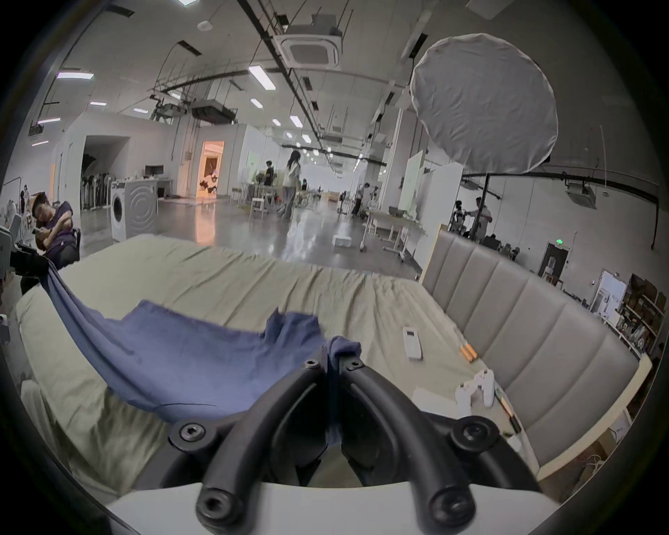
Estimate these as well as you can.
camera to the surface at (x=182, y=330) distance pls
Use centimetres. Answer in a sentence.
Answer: Along the camera's viewing axis, the surface at (x=182, y=330) is 42 cm out.
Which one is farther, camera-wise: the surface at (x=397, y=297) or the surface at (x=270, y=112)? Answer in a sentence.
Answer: Measured from the camera, the farther of the surface at (x=397, y=297) and the surface at (x=270, y=112) is the surface at (x=270, y=112).
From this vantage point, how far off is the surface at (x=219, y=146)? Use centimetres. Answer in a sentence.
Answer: The estimated depth of the surface at (x=219, y=146) from the camera is 564 cm.
